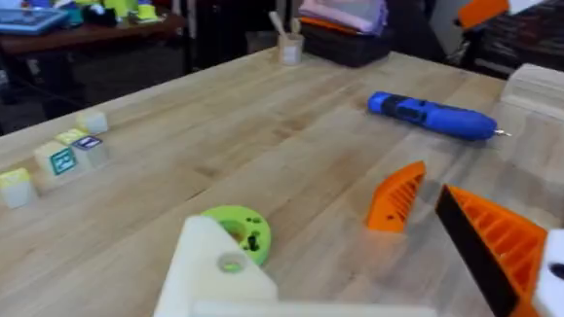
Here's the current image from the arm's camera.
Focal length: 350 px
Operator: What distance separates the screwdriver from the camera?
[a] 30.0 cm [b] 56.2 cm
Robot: [b] 56.2 cm
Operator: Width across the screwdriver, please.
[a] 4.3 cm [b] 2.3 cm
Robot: [a] 4.3 cm
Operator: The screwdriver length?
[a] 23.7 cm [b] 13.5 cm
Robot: [a] 23.7 cm
